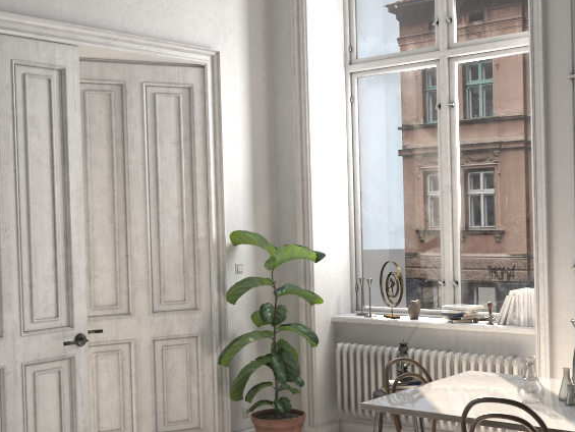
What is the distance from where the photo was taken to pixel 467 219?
6515mm

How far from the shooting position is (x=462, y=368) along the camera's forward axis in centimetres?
608

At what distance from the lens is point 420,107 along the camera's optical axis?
22.2ft

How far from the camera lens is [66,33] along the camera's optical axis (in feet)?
18.3

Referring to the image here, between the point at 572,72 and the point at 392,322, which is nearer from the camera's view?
the point at 572,72

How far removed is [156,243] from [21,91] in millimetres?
1476

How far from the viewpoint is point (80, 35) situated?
567 cm

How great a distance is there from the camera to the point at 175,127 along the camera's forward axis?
6.42 metres

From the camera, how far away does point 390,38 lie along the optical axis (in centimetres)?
693

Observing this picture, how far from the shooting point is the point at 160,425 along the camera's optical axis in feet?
20.8

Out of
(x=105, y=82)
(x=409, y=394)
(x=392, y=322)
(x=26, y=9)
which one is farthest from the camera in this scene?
(x=392, y=322)

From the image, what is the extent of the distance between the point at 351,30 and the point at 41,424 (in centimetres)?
378

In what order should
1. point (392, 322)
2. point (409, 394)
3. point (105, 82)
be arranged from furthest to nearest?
point (392, 322) > point (105, 82) > point (409, 394)

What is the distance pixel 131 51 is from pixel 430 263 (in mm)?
2645

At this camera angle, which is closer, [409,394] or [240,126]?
[409,394]

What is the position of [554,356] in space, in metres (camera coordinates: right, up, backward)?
(1.66, -0.87, -5.56)

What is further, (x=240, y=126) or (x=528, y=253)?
(x=240, y=126)

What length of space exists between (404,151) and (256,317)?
1680mm

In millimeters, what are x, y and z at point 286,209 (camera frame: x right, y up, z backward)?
(-7, 50, -6965)

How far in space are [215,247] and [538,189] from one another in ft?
7.59

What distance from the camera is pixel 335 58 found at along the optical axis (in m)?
7.06

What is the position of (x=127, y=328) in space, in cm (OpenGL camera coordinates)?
(-110, -77, -622)

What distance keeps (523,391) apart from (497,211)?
2249 mm
